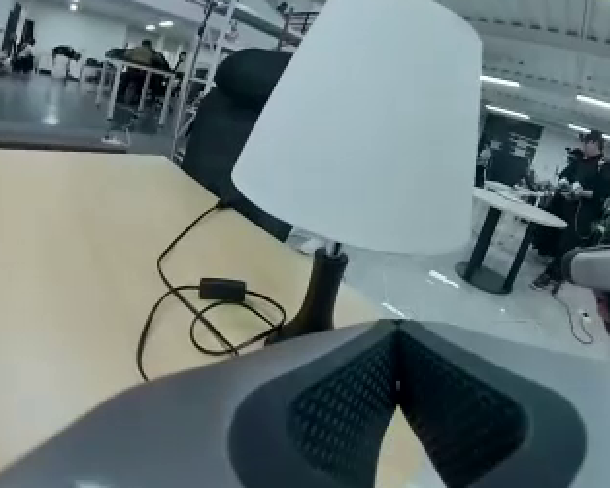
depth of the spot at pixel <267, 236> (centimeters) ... 61.2
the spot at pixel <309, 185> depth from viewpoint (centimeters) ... 17.5
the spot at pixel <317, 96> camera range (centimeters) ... 17.1
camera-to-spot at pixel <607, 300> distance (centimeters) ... 14.6
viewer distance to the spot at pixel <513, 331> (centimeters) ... 167.1
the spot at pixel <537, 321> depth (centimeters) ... 178.4
